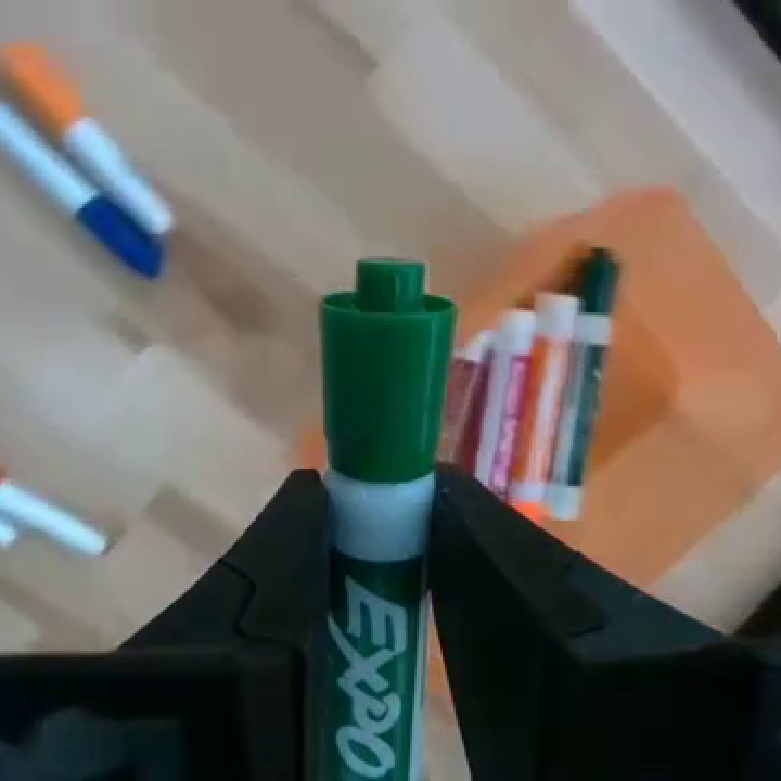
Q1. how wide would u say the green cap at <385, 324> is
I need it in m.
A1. ~0.016 m.

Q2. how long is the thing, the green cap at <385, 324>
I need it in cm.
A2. ~2.9 cm.

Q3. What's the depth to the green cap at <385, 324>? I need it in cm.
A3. ~8.8 cm.

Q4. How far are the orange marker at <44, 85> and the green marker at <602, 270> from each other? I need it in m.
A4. ~0.236 m.

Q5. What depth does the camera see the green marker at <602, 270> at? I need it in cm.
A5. ~30.3 cm.

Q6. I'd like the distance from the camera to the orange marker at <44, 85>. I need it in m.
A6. ~0.265 m.

